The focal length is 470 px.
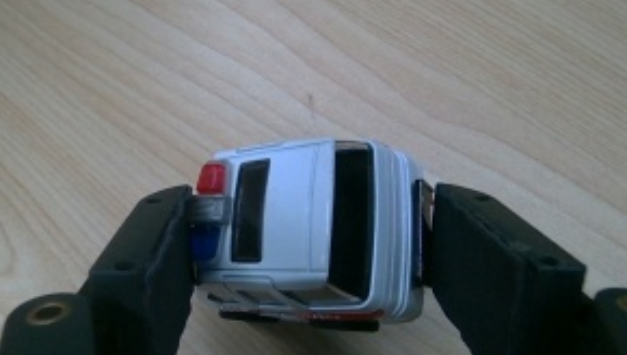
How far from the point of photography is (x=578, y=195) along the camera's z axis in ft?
0.519

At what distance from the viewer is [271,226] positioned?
86 mm

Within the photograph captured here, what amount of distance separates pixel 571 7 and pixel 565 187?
0.243ft

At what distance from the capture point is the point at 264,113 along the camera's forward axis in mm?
160

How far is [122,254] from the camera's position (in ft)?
0.229

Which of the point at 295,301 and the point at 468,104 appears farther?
the point at 468,104

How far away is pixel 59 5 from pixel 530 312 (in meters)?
0.181

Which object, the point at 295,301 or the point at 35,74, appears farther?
the point at 35,74

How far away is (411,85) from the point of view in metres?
0.168

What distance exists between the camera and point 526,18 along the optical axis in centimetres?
18.3

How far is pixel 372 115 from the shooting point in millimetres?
163

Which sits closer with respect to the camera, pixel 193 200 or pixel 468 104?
pixel 193 200

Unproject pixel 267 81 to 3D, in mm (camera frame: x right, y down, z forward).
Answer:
(-17, -34, 164)

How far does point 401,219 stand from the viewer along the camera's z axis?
0.089 meters

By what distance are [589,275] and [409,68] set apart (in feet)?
0.286

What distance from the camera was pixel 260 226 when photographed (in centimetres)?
8.7

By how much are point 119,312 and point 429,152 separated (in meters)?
0.118

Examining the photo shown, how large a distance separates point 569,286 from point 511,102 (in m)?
0.112

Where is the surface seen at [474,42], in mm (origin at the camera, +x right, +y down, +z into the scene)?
(58, -49, 177)

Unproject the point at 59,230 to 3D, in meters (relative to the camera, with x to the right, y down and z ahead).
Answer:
(-0.079, 0.017, 0.140)

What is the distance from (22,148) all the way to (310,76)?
10.0cm
